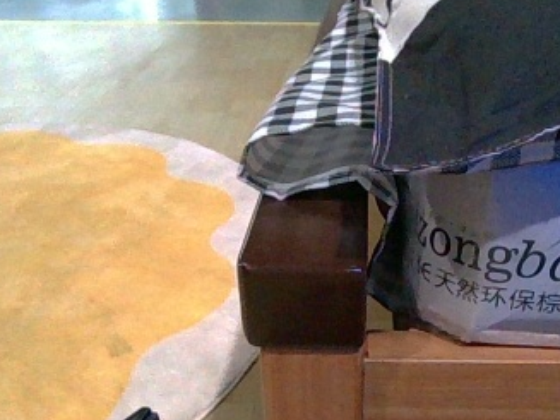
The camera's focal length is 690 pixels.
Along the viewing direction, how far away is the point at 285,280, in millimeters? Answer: 238 mm.
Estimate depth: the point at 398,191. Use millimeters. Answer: Estimated at 279 mm.
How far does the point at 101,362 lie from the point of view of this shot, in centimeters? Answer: Around 91.3 cm.
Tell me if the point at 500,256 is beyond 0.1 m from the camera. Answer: Yes
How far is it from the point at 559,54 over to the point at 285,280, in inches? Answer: roughly 4.6 in
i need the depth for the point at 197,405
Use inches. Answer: Roughly 33.3 in from the viewpoint.
